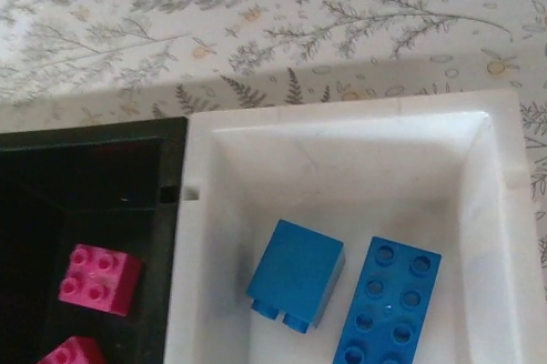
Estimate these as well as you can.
If the left half of the photo were blacked out, could you still see the blue brick at pixel 380,336? yes
Taking error as where the robot ended minus where it should be, in image x increasing rightward: if it should be at the blue brick at pixel 380,336 but ended at the pink brick at pixel 101,275, is the error negative or positive? negative
Suppose the picture is drawn on a screen starting at its bottom row. Which shows up first, the blue brick at pixel 380,336 or the pink brick at pixel 101,275? the blue brick
Should someone behind the camera, looking the same way, grab the pink brick at pixel 101,275 with their right or left hand to avoid reaching across their body? left
If something struck the white rectangular bin at pixel 426,172 on its right as seen in the photo, would the white rectangular bin at pixel 426,172 move toward the middle or the edge of the frame? the middle
